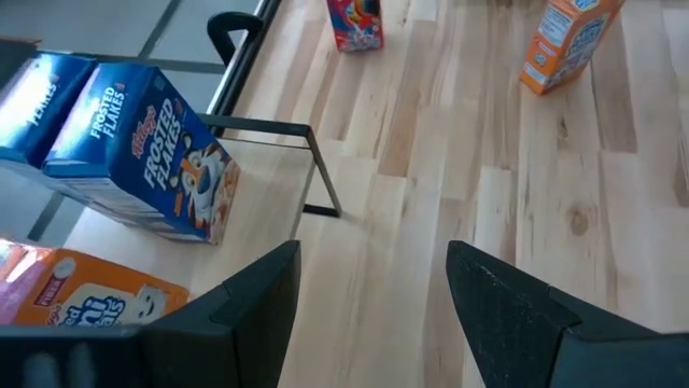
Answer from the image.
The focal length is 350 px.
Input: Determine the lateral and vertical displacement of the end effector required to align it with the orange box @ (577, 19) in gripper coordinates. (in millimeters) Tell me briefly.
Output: Move 234 mm to the right and 107 mm up.
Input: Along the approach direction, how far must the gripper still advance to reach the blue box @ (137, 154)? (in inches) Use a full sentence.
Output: The approach depth from the fingertips to the blue box @ (137, 154) is about 3.5 in.
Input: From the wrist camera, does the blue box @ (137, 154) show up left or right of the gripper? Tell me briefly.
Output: The blue box @ (137, 154) is positioned to the gripper's left.
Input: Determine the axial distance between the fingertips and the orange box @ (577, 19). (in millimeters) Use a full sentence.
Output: In the gripper's forward direction, the gap from the tips to the orange box @ (577, 19) measures 314 mm.
